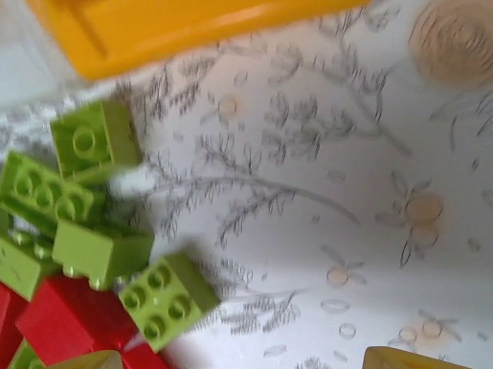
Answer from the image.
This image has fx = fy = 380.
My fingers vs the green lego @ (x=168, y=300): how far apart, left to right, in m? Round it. Estimate: 0.03 meters to the left.
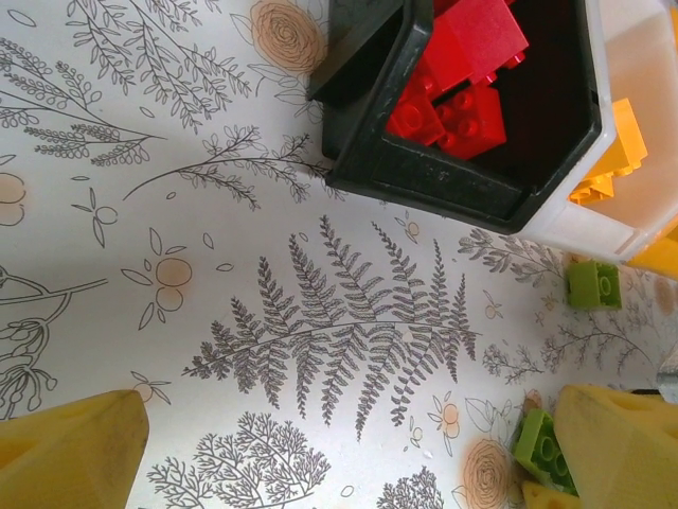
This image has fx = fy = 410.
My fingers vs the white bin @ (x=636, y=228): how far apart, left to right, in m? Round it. Estimate: 0.19 meters to the right.
